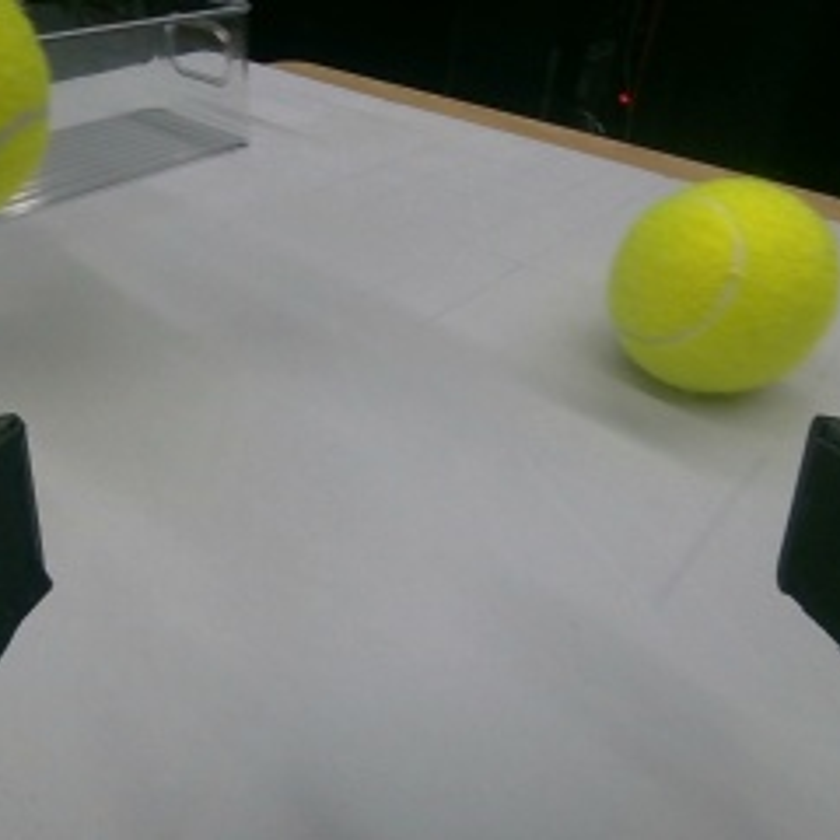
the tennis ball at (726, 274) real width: 6.0 cm.
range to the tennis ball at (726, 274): 20.9 cm.
